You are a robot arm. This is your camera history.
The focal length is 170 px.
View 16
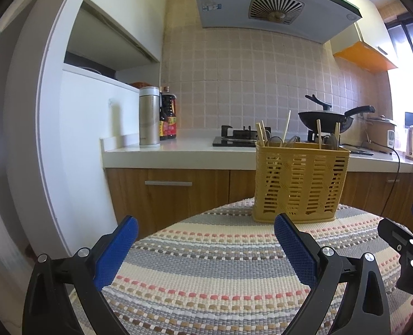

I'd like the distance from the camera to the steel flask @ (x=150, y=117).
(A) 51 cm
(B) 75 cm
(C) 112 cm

(A) 51 cm

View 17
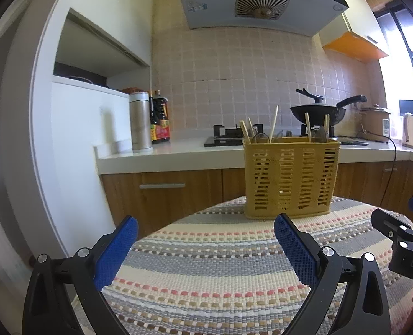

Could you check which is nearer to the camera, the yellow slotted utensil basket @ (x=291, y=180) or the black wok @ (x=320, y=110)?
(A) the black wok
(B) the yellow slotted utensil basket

(B) the yellow slotted utensil basket

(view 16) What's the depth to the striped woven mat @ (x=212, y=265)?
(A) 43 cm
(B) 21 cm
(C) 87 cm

(B) 21 cm

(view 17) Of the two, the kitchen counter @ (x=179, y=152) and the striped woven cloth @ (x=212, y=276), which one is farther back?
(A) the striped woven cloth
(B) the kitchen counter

(B) the kitchen counter

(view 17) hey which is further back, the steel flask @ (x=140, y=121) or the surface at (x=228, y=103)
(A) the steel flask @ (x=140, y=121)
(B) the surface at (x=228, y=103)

(B) the surface at (x=228, y=103)

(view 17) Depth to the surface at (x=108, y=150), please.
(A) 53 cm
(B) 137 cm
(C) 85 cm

(A) 53 cm

